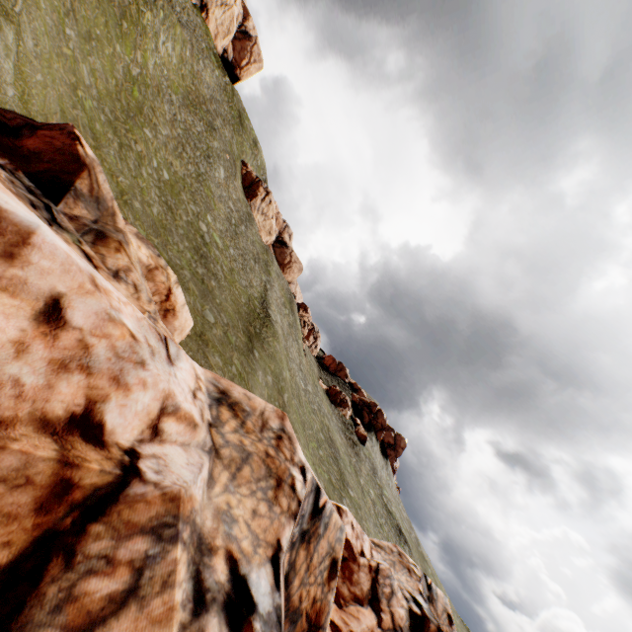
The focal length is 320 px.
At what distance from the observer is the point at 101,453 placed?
148 inches

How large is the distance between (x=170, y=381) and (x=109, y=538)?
2.06 meters

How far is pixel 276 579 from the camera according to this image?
5453mm

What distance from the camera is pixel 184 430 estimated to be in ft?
17.2

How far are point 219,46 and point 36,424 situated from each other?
276ft

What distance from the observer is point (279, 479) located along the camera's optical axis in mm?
6824

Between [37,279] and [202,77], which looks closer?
[37,279]

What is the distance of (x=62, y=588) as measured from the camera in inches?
125

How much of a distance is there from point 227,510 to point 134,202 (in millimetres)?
22269

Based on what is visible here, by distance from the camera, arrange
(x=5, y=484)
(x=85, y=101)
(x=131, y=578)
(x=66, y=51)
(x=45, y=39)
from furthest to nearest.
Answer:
(x=85, y=101) → (x=66, y=51) → (x=45, y=39) → (x=131, y=578) → (x=5, y=484)

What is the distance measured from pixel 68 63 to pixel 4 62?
6823 mm

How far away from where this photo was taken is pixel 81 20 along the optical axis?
19.7m

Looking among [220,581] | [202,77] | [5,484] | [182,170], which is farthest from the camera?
[202,77]

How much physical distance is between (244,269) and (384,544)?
104 feet

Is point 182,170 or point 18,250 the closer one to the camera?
point 18,250

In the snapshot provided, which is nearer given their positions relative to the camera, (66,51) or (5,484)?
(5,484)

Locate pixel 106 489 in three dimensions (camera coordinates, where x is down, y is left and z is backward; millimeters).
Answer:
(1966, 2380, -3584)

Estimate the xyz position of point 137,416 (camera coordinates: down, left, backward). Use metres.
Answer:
(1.41, 2.50, -4.44)

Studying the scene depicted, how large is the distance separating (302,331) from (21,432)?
58455 millimetres

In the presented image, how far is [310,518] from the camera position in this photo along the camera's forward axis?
8008 mm

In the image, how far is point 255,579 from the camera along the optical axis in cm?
510

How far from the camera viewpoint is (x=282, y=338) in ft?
133

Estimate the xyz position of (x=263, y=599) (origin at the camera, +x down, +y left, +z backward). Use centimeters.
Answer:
(453, 84, -505)
